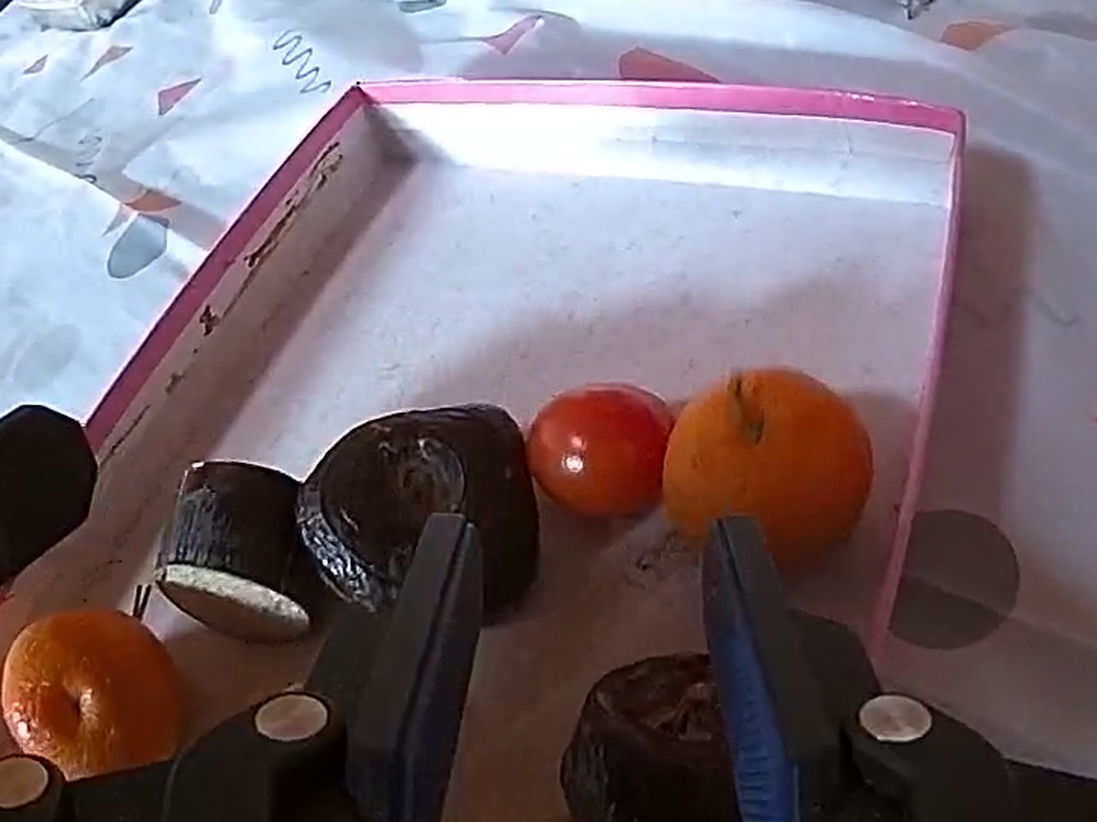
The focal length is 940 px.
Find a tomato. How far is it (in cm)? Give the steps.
Location: (597, 440)
Opposite edges: (585, 516), (607, 386)
Size in the image = √((607 − 585)² + (516 − 386)²) = 132 px
True size ≈ 2.6 cm
Depth = focal length × true size ÷ size in the image = 940 × 2.6 ÷ 132 = 18.5 cm
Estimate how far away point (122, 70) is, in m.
0.44
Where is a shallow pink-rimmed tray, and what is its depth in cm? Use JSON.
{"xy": [454, 241], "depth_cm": 26.2}
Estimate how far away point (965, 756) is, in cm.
7.0
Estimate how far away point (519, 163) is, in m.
0.28
